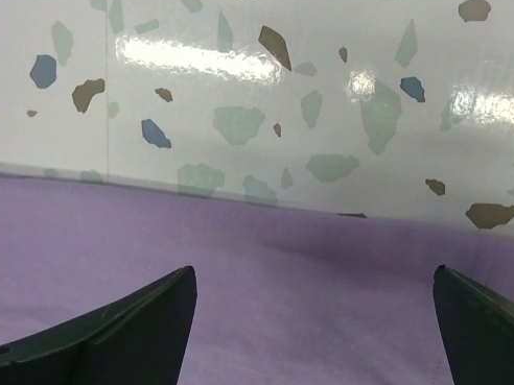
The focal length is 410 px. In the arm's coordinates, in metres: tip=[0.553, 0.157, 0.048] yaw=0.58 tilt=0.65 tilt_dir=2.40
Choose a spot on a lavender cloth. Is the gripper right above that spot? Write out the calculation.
Lavender cloth: at (314, 367)
Going straight down, the gripper lands at: (327, 250)
Error right in the image ~ -0.007 m
Error up in the image ~ -0.061 m
Image right, in the arm's axes = (cos(yaw), sin(yaw)) = (cos(0.58), sin(0.58)) = (0.836, 0.548)
Image up, in the arm's axes = (-sin(yaw), cos(yaw)) = (-0.548, 0.836)
Move = error right * image right + error up * image up = -0.007 * (0.836, 0.548) + (-0.061) * (-0.548, 0.836) = (0.028, -0.055) m
Target = tip + move = (0.553, 0.157) + (0.028, -0.055) = (0.581, 0.102) m
Distance to move = sqrt(0.028**2 + (-0.055)**2) = 0.062 m
Lined up (within 0.02 m)? 0.062 >= 0.02, so no
